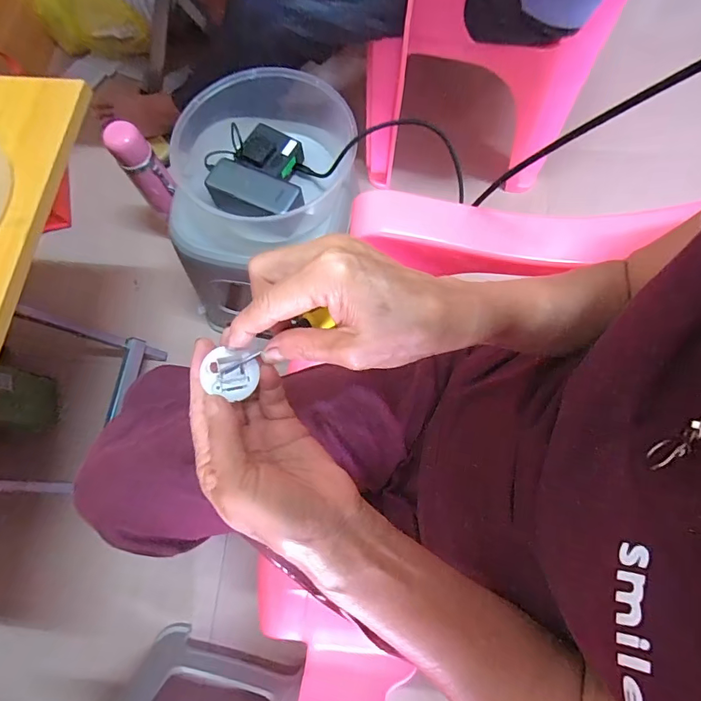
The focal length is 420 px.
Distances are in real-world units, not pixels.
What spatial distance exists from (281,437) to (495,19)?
2.308 ft

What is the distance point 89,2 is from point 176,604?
4.281 feet

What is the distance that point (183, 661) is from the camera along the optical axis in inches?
25.33

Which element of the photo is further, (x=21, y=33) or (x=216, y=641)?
(x=21, y=33)

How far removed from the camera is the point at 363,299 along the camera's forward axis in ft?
0.68

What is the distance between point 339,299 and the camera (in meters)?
0.21

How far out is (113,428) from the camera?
1.172 feet

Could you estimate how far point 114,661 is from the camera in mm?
736

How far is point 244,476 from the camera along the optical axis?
21.7cm

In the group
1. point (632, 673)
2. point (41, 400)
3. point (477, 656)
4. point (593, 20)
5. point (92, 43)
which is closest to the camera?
point (632, 673)

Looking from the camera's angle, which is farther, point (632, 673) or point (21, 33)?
point (21, 33)

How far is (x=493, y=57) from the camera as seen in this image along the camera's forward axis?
0.70 metres

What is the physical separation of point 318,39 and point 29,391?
80.2cm

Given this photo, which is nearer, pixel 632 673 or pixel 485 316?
pixel 632 673

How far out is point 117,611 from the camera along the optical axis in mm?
767

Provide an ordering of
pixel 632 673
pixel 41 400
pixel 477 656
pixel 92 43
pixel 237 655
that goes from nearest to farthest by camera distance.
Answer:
pixel 632 673
pixel 477 656
pixel 237 655
pixel 41 400
pixel 92 43

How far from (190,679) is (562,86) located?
114.3 cm

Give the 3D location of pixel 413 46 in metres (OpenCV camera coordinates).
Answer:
(0.103, -0.495, 0.685)

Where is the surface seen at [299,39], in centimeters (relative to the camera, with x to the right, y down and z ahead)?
(-8.3, -50.5, 68.3)

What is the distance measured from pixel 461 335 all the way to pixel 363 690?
36.2 centimetres

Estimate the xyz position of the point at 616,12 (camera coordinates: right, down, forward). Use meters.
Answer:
(0.393, -0.499, 0.622)

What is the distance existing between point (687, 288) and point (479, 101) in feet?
2.41

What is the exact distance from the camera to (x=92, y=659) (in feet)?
2.43
